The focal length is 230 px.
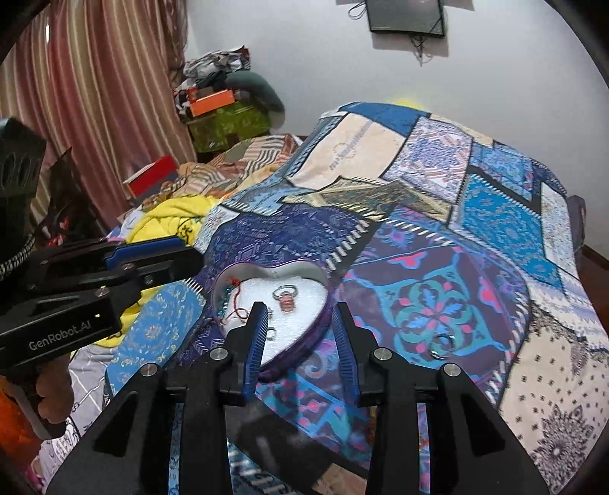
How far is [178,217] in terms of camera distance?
0.447 meters

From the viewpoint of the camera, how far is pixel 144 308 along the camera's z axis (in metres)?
0.332

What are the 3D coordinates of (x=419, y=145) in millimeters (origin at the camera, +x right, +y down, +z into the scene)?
(305, -265, 483)

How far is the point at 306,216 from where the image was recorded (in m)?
0.283

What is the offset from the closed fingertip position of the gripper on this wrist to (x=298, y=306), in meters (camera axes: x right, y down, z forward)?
(0.001, 0.005, 0.049)

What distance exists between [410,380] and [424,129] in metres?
0.655

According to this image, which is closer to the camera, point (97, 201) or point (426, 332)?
point (426, 332)

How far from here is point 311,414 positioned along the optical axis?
141 millimetres

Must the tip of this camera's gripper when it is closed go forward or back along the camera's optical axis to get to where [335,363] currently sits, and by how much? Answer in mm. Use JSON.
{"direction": "forward", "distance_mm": 38}

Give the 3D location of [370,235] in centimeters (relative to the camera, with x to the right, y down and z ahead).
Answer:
(8.0, -1.8, 24.6)

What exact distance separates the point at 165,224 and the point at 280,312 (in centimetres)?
38.2

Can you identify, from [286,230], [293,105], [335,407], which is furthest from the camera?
[293,105]

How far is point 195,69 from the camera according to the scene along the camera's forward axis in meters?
1.149

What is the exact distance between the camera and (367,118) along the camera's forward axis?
530 mm

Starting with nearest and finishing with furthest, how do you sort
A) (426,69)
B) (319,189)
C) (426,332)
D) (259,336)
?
1. (259,336)
2. (426,332)
3. (319,189)
4. (426,69)

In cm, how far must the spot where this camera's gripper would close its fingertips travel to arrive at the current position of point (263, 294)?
7.4

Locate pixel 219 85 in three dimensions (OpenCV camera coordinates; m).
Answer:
(-0.492, -1.052, 1.157)

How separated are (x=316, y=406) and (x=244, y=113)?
64.89 inches

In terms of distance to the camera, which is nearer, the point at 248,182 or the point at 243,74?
the point at 248,182

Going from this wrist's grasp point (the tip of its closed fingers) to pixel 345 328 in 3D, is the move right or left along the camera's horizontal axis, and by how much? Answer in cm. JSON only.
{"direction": "right", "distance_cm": 2.0}

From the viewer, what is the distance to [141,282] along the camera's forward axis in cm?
10.0

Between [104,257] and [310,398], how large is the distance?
17.4 cm

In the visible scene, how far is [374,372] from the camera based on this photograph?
71 millimetres

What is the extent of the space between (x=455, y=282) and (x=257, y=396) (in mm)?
198

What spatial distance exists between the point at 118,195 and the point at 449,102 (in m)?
2.175

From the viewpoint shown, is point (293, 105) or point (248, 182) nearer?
point (248, 182)

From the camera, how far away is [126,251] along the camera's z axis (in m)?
0.120
